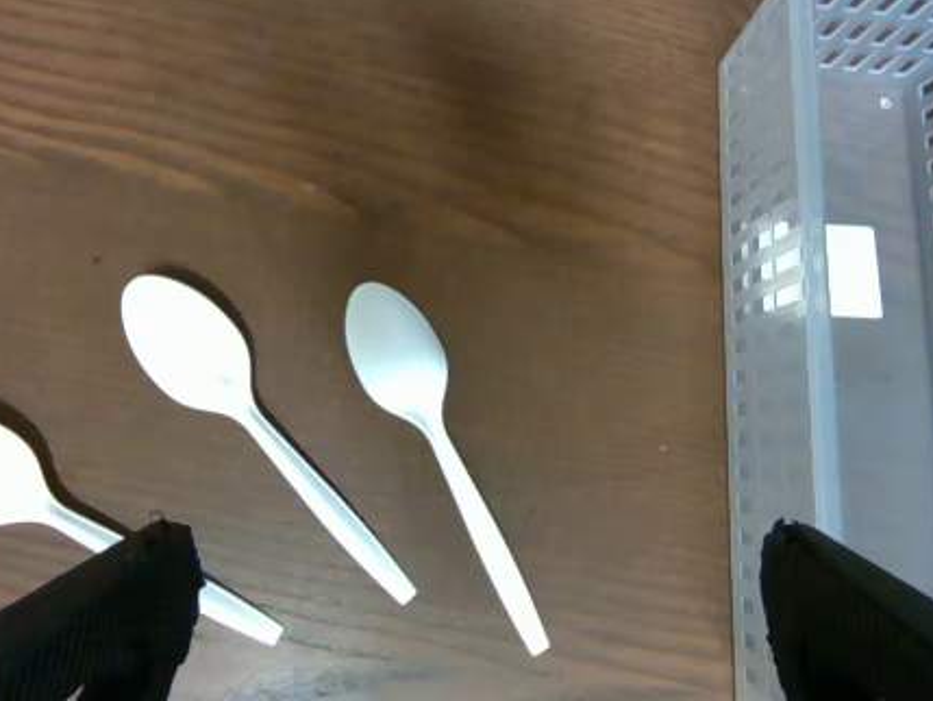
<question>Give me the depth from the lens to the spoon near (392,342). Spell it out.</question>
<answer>Thirty centimetres</answer>
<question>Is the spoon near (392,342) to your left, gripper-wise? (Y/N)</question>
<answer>Y</answer>
